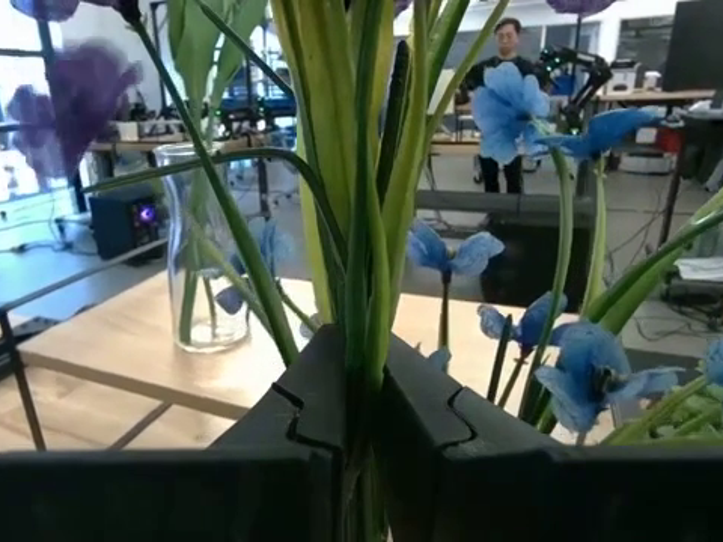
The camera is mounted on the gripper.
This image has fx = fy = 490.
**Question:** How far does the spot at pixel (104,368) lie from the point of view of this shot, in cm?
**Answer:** Approximately 32.0 cm

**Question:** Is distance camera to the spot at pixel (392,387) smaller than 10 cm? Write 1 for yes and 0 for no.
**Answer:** 1

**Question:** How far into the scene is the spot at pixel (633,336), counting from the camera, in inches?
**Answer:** Approximately 98.5 in

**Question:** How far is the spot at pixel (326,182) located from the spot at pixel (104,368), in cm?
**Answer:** Approximately 29.2 cm

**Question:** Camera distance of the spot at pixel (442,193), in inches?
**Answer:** Approximately 124.1 in

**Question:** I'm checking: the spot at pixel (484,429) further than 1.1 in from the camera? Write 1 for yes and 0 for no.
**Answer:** 1

